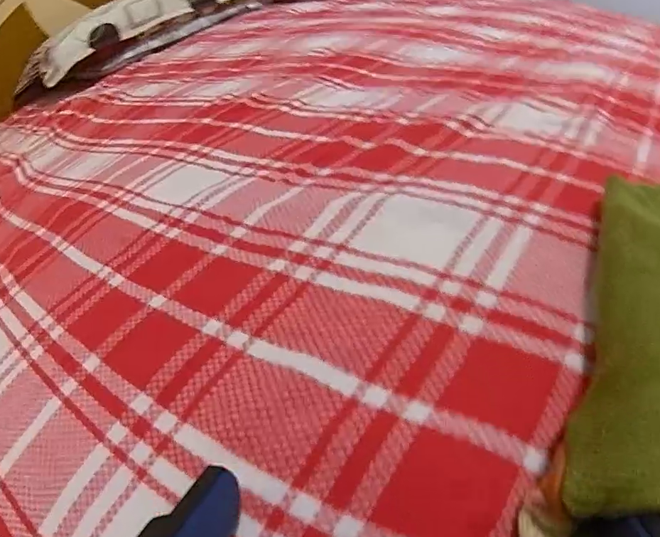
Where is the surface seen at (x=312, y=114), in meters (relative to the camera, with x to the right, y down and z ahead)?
(-0.018, -0.123, 0.334)

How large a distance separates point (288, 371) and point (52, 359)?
0.376 feet

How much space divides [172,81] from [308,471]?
56.8 centimetres

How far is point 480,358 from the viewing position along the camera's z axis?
133mm

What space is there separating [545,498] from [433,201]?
148 millimetres

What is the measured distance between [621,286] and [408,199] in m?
0.112

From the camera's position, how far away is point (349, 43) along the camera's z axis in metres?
0.518

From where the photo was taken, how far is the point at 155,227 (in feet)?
0.767

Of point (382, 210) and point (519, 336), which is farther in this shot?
point (382, 210)

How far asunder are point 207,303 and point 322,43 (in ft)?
1.568

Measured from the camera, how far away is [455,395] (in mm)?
124

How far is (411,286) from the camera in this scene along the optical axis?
0.164 metres

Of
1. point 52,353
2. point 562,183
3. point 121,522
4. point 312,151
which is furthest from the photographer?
point 312,151

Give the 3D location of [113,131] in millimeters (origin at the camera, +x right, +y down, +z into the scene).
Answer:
(-237, -154, 415)

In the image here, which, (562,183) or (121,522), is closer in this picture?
(121,522)

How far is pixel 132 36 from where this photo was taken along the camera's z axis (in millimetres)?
783

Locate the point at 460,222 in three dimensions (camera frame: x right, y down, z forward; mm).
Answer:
(58, -21, 189)

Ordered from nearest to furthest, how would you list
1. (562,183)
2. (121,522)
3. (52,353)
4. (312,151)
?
(121,522) < (52,353) < (562,183) < (312,151)

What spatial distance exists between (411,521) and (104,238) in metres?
0.226

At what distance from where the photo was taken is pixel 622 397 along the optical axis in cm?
9.3

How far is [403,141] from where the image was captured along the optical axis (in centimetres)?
26.9

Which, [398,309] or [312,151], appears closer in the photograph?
[398,309]

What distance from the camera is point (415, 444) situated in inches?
4.44
